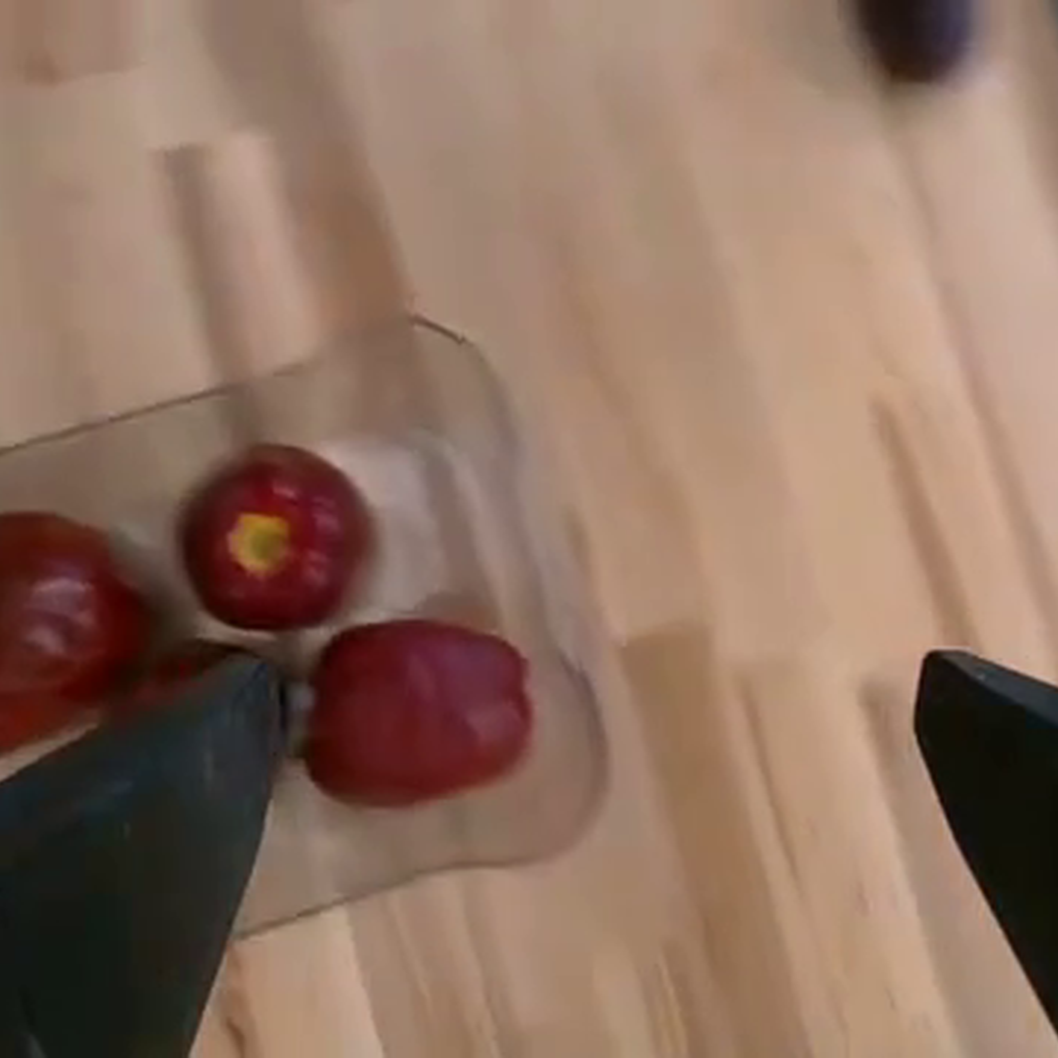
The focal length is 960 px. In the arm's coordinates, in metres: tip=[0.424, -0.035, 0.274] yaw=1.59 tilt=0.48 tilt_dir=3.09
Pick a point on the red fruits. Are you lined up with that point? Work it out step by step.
Red fruits: at (274, 536)
Where the gripper would land: (533, 666)
Error right in the picture ≈ -0.084 m
Error up in the picture ≈ 0.042 m
Picture right, in the arm's axes = (cos(yaw), sin(yaw)) = (cos(1.59), sin(1.59)) = (-0.019, 1.000)
Picture up, in the arm's axes = (-sin(yaw), cos(yaw)) = (-1.000, -0.019)
Move = error right × picture right + error up × picture up = -0.084 × (-0.019, 1.000) + 0.042 × (-1.000, -0.019) = (-0.040, -0.085) m
Target = tip + move = (0.424, -0.035) + (-0.040, -0.085) = (0.384, -0.120) m
Length of the move = √((-0.040)² + (-0.085)²) = 0.094 m
Lined up (within 0.02 m)? 0.094 ≥ 0.02, so no
